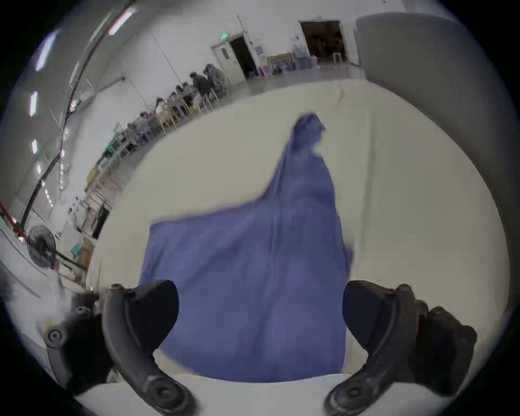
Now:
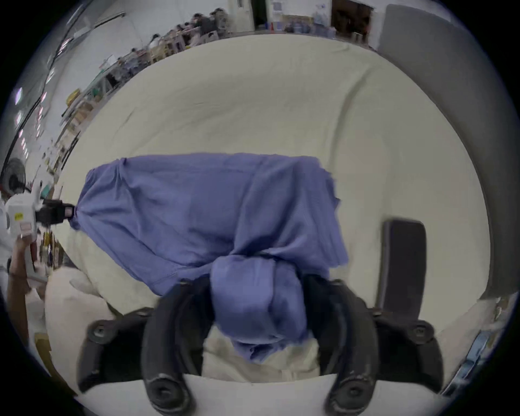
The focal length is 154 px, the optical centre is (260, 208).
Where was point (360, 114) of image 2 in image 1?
[377, 223]
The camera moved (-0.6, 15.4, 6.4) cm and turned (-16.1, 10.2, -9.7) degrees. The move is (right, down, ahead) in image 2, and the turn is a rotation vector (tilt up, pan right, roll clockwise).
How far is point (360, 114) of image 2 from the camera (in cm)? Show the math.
Same point in image 1: (377, 223)
Lens distortion: too large to triangulate
Estimated depth ~ 19.8 cm
